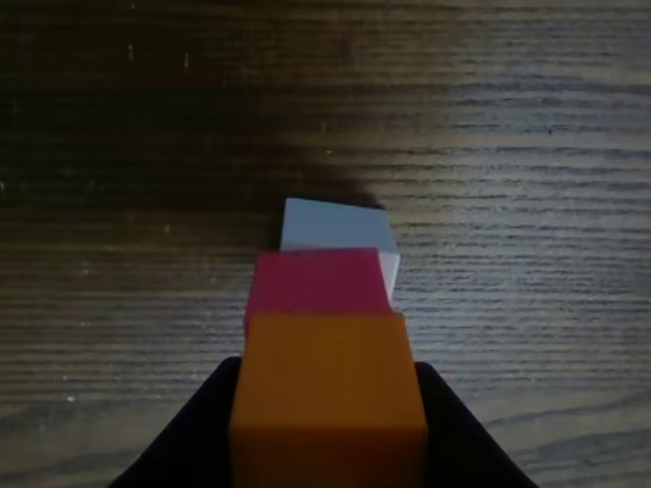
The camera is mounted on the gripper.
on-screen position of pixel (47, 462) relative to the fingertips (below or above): below
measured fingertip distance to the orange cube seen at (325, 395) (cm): 1.9
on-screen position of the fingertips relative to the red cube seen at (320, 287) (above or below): below
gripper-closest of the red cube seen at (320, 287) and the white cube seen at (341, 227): red cube
